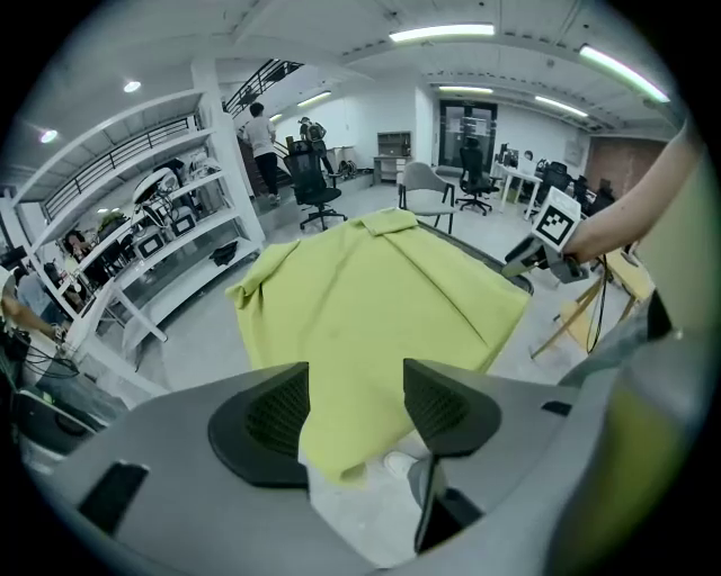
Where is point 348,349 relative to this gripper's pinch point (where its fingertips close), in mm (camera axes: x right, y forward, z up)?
(-23, 175, -63)

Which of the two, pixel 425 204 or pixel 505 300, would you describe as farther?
pixel 425 204

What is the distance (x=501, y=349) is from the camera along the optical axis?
255 millimetres

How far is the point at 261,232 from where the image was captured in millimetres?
2099

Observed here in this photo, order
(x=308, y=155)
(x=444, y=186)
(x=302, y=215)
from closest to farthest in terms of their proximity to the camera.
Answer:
(x=444, y=186) < (x=308, y=155) < (x=302, y=215)

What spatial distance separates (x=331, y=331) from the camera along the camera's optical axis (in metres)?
0.314

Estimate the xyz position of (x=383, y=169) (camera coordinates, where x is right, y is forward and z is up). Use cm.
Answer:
(66.8, 380.9, 289.1)

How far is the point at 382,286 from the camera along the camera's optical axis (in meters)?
0.392

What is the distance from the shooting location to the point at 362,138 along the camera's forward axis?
356.2 centimetres

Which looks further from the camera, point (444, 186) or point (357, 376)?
point (444, 186)

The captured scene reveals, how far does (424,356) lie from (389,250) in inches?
12.85

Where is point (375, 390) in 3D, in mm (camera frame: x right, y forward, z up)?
(28, 231, -164)

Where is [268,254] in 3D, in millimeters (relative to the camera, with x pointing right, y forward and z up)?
(-281, 498, 89)

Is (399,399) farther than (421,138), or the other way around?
(421,138)

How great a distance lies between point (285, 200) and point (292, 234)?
3.021 ft

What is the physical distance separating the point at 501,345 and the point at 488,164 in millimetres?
6583

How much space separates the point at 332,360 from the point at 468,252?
0.484 meters

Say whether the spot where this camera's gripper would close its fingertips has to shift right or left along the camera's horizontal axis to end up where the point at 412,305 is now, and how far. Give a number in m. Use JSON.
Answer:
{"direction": "right", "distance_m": 0.108}

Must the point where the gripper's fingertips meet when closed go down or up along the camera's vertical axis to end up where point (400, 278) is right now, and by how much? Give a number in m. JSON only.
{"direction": "up", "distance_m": 0.064}

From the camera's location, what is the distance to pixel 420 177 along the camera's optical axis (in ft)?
4.724

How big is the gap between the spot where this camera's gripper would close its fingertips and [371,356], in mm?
178

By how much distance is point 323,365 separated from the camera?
26.6 cm

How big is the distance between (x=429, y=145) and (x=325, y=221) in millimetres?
4083

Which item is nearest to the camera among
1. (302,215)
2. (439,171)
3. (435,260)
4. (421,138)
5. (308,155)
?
(435,260)

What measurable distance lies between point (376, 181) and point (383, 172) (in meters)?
0.294

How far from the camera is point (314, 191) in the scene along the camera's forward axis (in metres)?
2.157

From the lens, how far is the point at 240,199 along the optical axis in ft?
5.557
